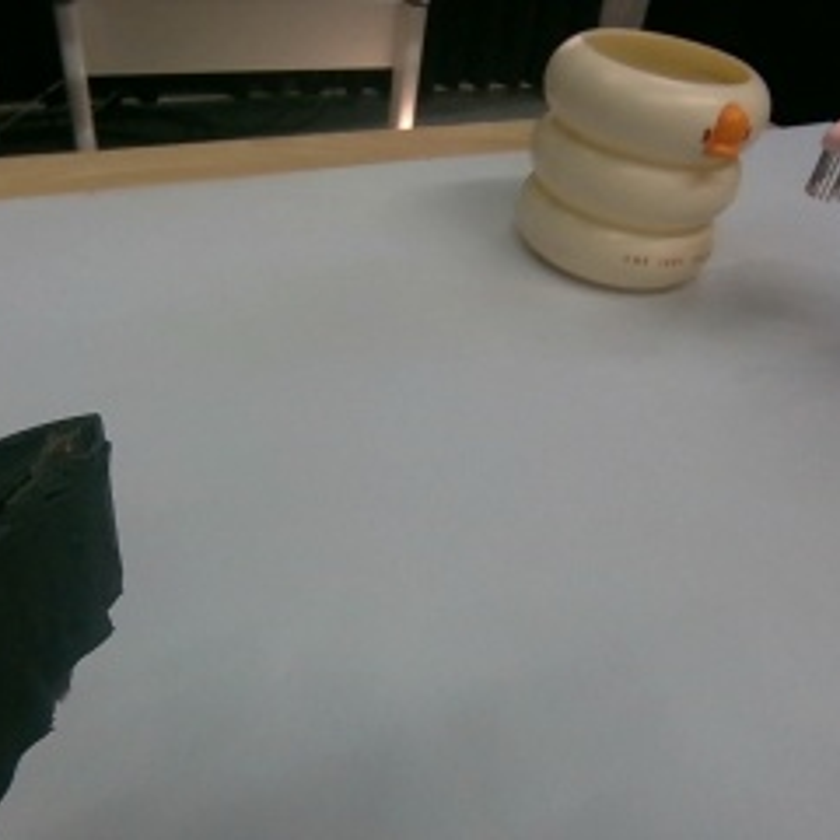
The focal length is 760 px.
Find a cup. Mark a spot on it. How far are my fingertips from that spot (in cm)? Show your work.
Where the fingertips would meet: pixel (481, 470), depth ≈ 11.4 cm
Cup: pixel (649, 124), depth ≈ 32.0 cm
Ahead = object depth - fingertip depth = 32.0 - 11.4 = 20.6 cm
Right of the fingertips ≈ 8.9 cm
Down from the fingertips ≈ -13.3 cm
Distance = sqrt(ahead^2 + right^2 + down^2) = sqrt(20.6^2 + 8.9^2 + (-13.3)^2) = 26.1 cm
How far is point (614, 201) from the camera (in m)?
0.344
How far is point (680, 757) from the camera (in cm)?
19.7
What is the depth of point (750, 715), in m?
0.209
